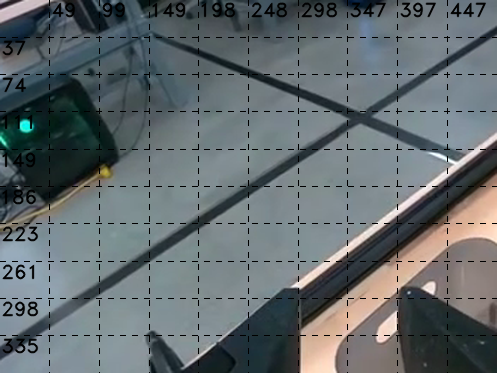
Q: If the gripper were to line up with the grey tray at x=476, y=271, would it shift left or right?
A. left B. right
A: B.
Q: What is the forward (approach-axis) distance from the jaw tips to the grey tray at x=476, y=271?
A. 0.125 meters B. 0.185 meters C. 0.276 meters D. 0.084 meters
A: B.
